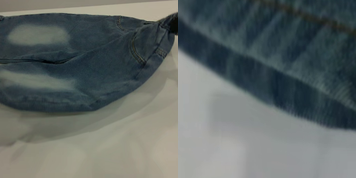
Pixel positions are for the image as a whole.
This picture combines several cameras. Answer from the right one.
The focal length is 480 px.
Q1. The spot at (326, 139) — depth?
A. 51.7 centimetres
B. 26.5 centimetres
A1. B. 26.5 centimetres

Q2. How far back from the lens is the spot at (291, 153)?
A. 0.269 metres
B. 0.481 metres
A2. A. 0.269 metres

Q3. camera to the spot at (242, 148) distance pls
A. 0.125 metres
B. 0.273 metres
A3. B. 0.273 metres

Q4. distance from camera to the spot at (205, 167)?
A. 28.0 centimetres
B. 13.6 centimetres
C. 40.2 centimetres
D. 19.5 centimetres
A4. A. 28.0 centimetres

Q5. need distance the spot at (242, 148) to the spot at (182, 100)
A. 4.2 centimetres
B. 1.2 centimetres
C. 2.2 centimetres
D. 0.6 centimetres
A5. A. 4.2 centimetres

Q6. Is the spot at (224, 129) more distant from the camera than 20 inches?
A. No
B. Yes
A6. A. No

